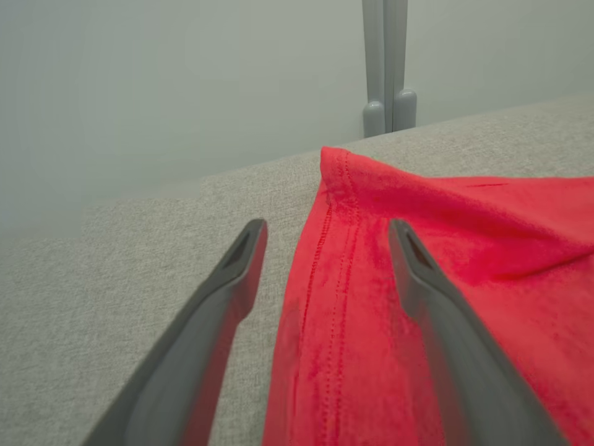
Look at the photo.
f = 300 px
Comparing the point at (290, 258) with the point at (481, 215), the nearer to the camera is the point at (481, 215).
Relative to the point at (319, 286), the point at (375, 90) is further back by 36.0cm.
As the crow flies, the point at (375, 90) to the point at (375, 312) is 47.2cm.
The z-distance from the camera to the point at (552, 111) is 23.3cm.
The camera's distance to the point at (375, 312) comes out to 12.9cm.
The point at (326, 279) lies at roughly 14.7cm from the camera.
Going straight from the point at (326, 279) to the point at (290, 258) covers 3.1cm.
